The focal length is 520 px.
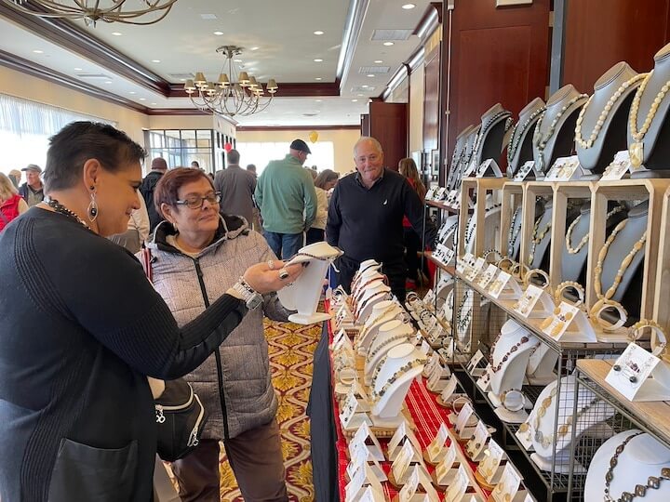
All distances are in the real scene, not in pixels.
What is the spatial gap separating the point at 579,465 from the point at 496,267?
1.88ft

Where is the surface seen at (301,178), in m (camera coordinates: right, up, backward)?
(-0.33, 0.74, -5.27)

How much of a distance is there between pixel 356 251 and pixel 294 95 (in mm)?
8809

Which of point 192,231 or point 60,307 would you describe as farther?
point 192,231

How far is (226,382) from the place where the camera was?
1.55m

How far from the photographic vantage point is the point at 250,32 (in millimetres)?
6793

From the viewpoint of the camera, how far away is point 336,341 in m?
2.03

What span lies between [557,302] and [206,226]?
38.8 inches

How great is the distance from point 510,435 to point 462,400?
7.9 inches

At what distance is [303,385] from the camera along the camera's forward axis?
346cm

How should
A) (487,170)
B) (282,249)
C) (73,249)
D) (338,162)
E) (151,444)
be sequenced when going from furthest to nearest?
1. (338,162)
2. (282,249)
3. (487,170)
4. (151,444)
5. (73,249)

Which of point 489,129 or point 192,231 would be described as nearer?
point 192,231

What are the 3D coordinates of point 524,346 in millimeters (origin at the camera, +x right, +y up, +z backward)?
(496, -250, -1364)

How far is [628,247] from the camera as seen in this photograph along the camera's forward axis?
3.34 ft

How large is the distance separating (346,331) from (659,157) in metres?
1.45

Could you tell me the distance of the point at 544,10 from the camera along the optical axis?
10.5ft

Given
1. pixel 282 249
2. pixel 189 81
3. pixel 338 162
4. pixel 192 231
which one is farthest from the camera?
pixel 338 162

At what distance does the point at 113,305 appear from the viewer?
3.14 feet

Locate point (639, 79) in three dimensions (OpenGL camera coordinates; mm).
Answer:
(632, 356, -1080)

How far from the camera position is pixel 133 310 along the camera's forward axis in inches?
38.6

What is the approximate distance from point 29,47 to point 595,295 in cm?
741

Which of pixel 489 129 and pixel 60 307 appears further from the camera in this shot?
pixel 489 129

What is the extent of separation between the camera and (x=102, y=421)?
1009 millimetres
